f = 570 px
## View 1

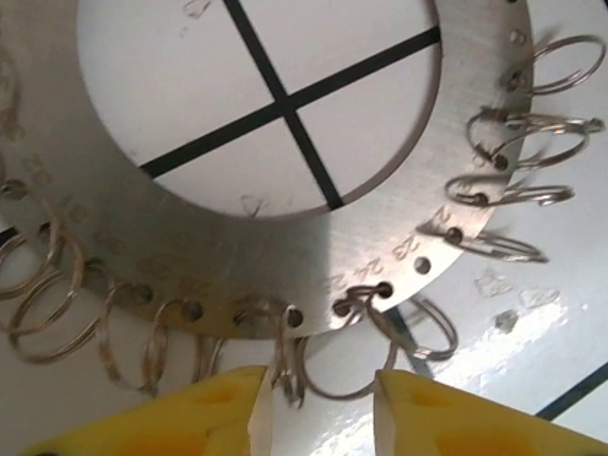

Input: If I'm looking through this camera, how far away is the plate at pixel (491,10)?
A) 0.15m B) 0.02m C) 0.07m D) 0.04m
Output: A
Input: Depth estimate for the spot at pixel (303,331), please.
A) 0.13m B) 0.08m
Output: A
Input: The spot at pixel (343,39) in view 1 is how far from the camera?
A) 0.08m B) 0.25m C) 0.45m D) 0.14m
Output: D
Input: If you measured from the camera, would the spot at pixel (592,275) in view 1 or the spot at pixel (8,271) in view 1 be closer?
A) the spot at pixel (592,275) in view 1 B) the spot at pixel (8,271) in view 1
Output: B
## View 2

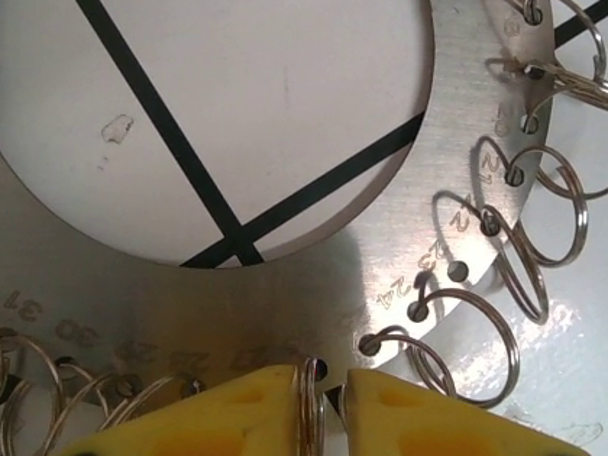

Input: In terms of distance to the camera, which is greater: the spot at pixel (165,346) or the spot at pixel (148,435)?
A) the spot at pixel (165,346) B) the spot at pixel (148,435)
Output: A
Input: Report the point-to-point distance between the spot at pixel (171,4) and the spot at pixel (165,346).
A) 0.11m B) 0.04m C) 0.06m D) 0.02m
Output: C
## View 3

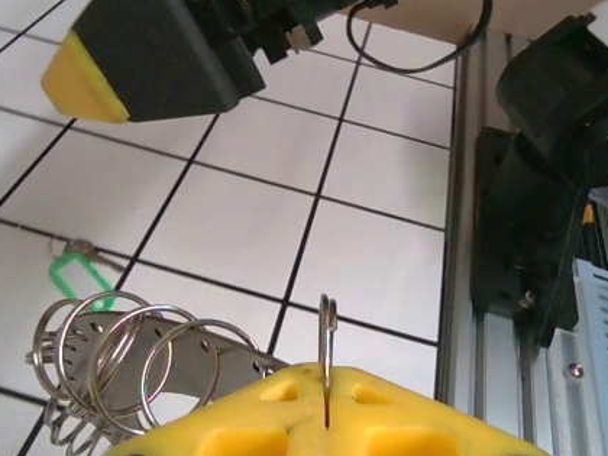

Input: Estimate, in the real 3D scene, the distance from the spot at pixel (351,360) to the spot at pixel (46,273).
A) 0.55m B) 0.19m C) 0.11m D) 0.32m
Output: B
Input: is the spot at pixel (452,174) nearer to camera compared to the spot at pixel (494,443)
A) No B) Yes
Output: A
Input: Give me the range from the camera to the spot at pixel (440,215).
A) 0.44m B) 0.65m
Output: A
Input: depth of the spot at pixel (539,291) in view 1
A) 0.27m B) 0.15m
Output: B
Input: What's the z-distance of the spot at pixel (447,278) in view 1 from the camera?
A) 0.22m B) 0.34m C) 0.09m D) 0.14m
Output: D
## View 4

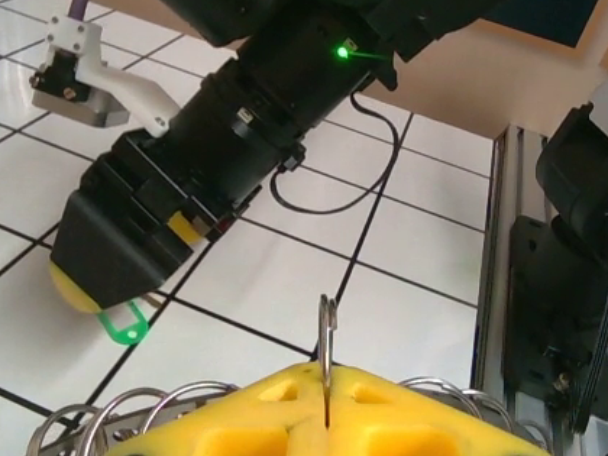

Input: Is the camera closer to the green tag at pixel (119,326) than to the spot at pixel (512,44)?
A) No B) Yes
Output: B
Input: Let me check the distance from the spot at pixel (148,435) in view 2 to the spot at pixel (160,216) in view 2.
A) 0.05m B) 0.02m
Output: A
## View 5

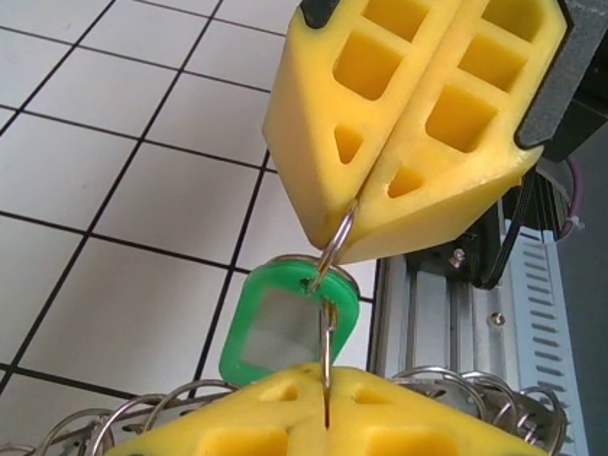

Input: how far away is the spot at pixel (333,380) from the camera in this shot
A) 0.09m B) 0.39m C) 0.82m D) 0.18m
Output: A
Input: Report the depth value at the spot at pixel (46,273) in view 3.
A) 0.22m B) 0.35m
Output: B
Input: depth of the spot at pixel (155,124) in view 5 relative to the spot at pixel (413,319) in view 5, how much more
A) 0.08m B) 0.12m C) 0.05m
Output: A
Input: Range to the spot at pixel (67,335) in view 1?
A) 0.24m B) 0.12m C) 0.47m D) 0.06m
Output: B
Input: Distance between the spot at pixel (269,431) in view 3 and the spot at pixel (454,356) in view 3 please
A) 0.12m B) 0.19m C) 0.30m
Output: C
